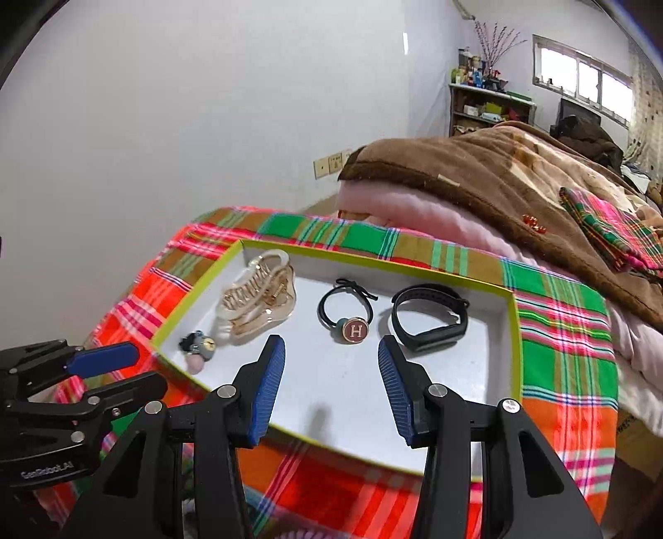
1. Find the true width of the round charm at (355, 328). [centimeters] Tell me briefly.
About 2.1 cm across.
2. How far apart, point to point, are the brown blanket at (502, 173) and the bright plaid cloth at (300, 489)? [centimeters] Tell me briefly.
Just about 60.6 cm.
